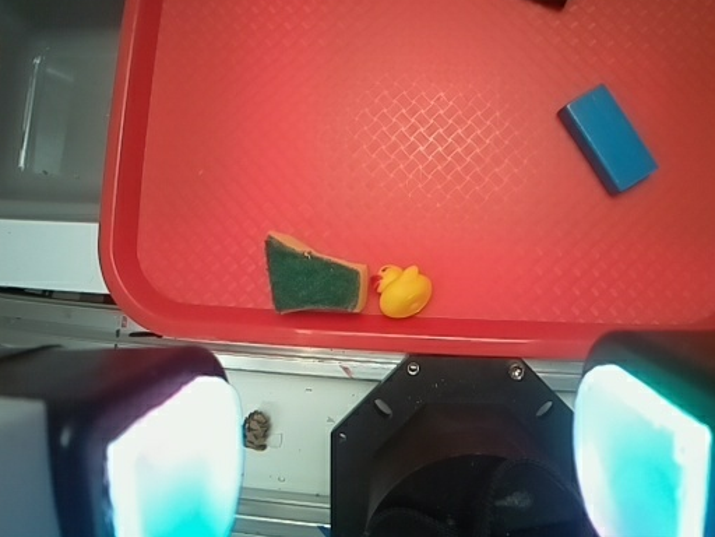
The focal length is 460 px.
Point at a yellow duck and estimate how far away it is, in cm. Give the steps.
Position in the image: (402, 291)
Edge pixels: (376, 291), (432, 291)
Size in the image = 432 − 376 = 56 px
Real size ≈ 3.2 cm
Depth = focal length × real size / size in the image = 460 × 3.2 / 56 = 26.3 cm
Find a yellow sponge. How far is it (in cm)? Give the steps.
Position in the image: (314, 277)
Edge pixels: (268, 273), (367, 273)
Size in the image = 367 − 268 = 99 px
Real size ≈ 5.6 cm
Depth = focal length × real size / size in the image = 460 × 5.6 / 99 = 26.0 cm
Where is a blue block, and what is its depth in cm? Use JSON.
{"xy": [609, 140], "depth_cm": 27.2}
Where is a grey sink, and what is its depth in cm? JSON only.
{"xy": [23, 119], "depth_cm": 31.4}
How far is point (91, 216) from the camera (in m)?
0.304
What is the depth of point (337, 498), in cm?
26.1
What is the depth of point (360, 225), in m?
0.287
